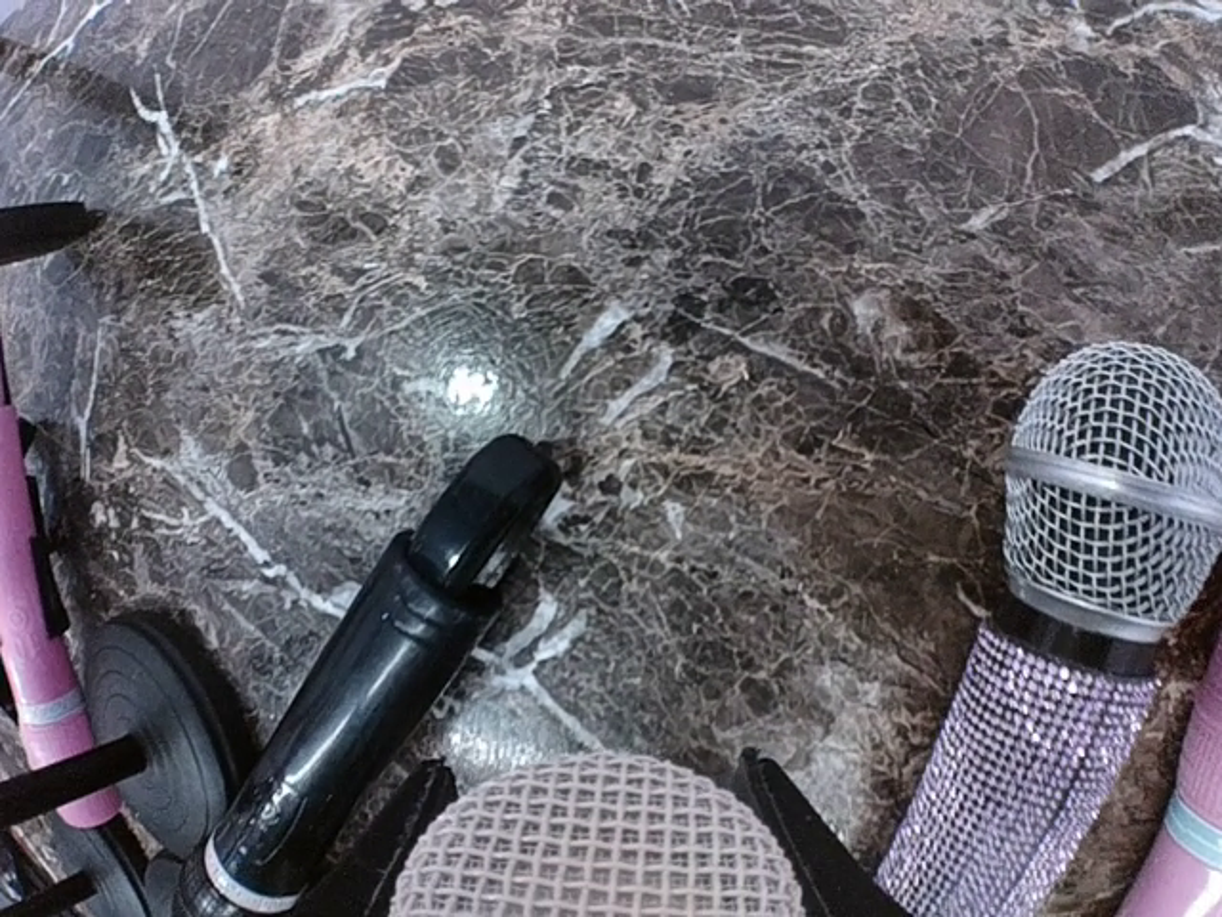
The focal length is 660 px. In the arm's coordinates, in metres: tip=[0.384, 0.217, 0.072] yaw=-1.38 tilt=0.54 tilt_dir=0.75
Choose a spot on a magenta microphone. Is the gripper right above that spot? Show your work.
Magenta microphone: pixel (1114, 467)
Where the gripper would land: (675, 672)
Gap right in the picture ≈ 0.084 m
Gap up in the picture ≈ 0.050 m
Picture right, in the arm's axes = (cos(yaw), sin(yaw)) = (cos(-1.38), sin(-1.38)) = (0.190, -0.982)
Picture up, in the arm's axes = (-sin(yaw), cos(yaw)) = (0.982, 0.190)
Move = gap right × picture right + gap up × picture up = 0.084 × (0.190, -0.982) + 0.050 × (0.982, 0.190) = (0.065, -0.073) m
Goal = tip + move = (0.384, 0.217) + (0.065, -0.073) = (0.449, 0.144) m
Distance to move = √(0.065² + (-0.073)²) = 0.098 m
Lined up (within 0.02 m)? 0.098 ≥ 0.02, so no
